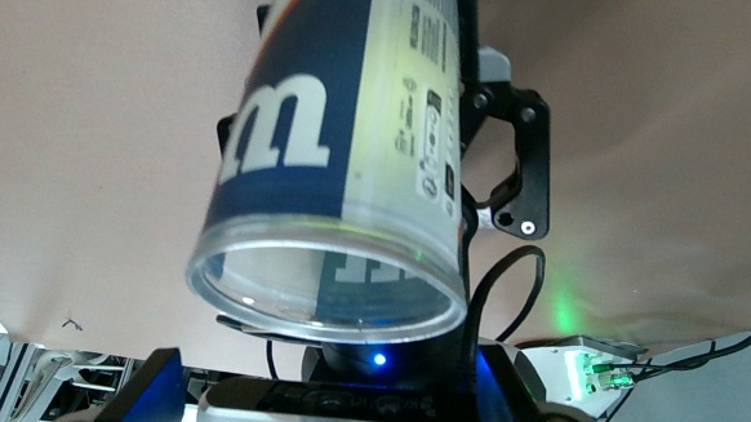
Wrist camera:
To point straight at the can at 328,244, the robot's hand shifts in its camera picture up.
Relative to the camera, the can at 328,244 sits at a depth of 10.8 cm.
